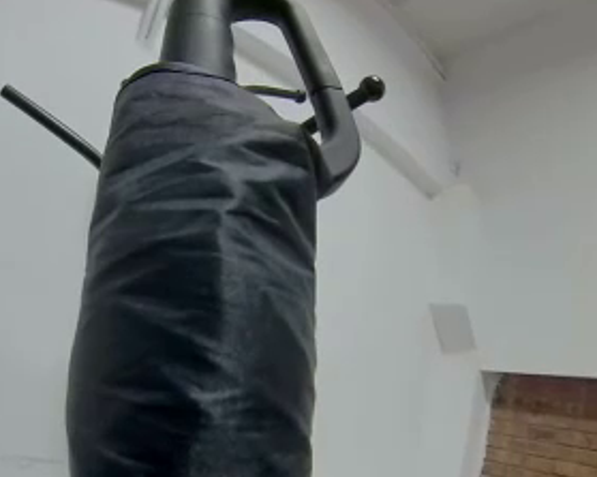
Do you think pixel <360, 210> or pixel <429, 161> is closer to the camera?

pixel <360, 210>

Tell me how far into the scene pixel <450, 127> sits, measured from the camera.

about 1.97 m

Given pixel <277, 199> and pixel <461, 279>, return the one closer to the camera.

pixel <277, 199>

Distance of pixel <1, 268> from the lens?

about 0.41 m

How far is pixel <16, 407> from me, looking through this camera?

about 0.35 m

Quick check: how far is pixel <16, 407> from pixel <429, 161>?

about 1.75 m

